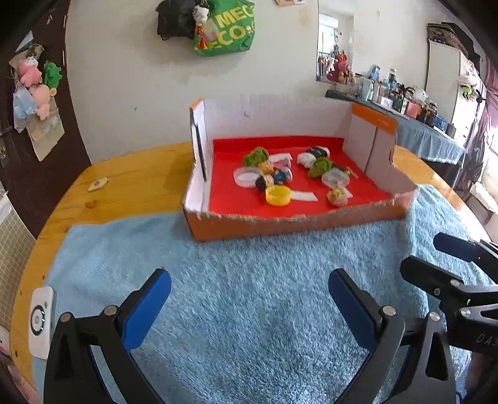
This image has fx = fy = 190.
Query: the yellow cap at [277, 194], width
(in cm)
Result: 3
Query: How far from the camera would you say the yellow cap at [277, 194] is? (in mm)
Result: 232
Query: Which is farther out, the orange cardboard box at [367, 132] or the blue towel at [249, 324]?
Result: orange cardboard box
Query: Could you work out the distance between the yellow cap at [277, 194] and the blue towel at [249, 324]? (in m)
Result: 0.15
